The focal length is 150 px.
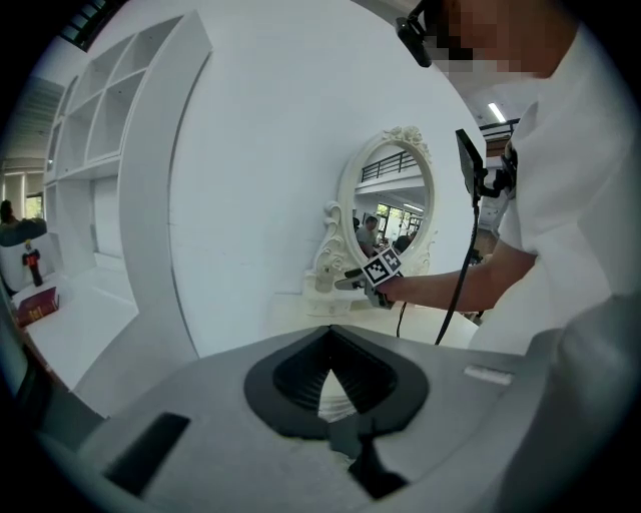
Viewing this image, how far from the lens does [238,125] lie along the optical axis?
1.535 feet

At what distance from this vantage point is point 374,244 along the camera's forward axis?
2.357 ft

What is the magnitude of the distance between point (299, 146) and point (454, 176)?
0.953m

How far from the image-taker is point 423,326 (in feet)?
2.051

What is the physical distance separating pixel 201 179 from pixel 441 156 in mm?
1257

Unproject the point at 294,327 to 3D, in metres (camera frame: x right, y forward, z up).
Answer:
(-0.111, 0.554, -0.280)

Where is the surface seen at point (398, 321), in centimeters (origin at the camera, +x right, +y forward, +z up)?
(36.2, 65.6, -31.8)

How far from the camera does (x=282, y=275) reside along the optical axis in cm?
69.9

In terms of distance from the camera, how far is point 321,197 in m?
0.624

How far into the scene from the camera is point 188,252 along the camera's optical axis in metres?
0.580

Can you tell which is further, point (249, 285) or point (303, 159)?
point (249, 285)

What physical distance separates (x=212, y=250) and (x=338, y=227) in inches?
22.73

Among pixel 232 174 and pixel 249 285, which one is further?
pixel 249 285

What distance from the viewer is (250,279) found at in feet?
2.220

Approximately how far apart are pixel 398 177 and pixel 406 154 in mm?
131

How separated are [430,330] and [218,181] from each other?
1.170 metres

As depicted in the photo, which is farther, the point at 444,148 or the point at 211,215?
the point at 444,148

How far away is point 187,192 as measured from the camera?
1.657 ft

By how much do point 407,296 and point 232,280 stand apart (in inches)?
28.41

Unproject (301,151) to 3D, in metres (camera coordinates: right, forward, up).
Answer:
(-0.089, 0.552, 0.433)

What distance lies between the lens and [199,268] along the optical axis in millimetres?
612
